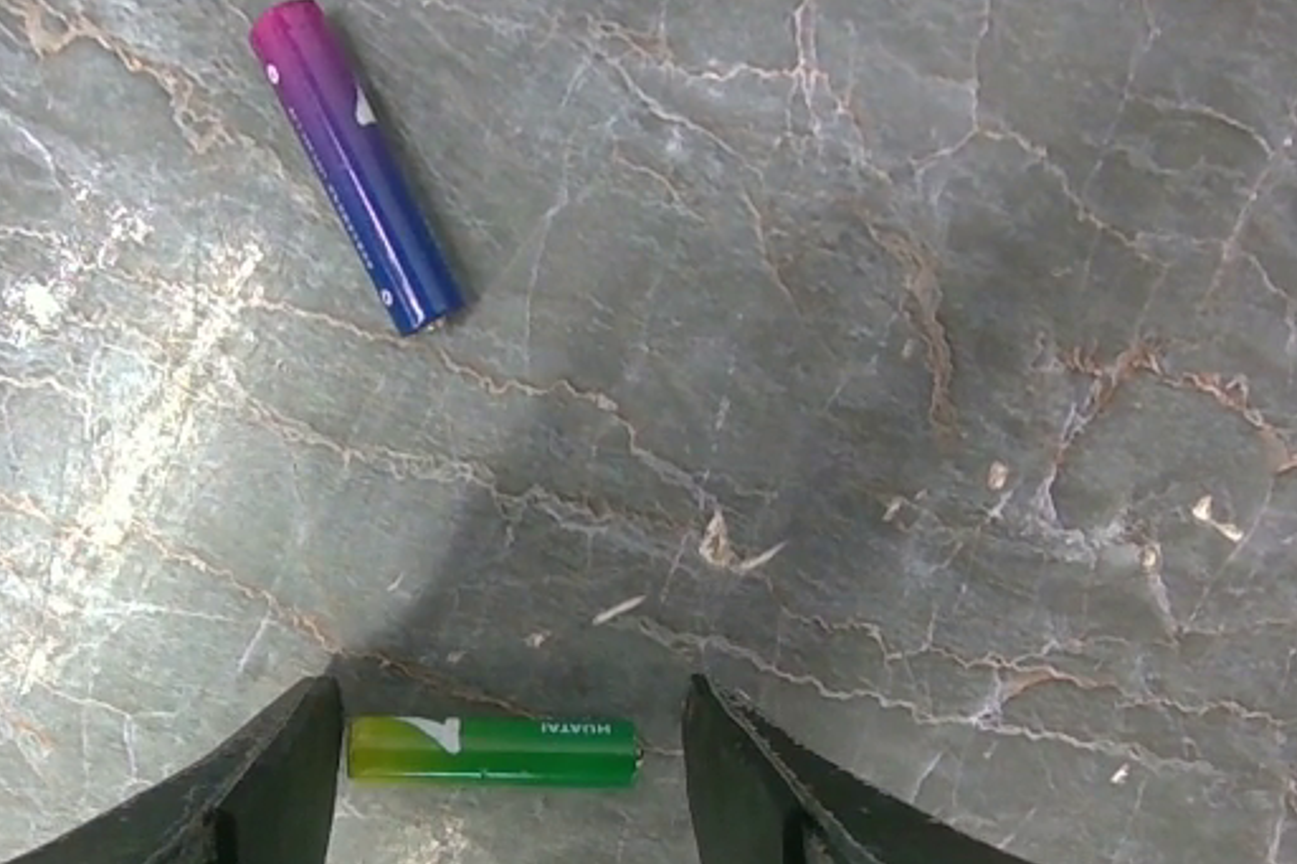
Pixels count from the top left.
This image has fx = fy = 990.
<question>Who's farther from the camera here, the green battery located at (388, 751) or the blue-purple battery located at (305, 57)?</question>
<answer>The green battery, it's more distant.</answer>
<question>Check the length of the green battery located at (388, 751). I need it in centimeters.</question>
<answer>I'd put the green battery located at (388, 751) at 4.4cm.</answer>
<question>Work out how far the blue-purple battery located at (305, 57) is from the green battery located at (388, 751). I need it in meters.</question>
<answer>Roughly 0.095m.</answer>
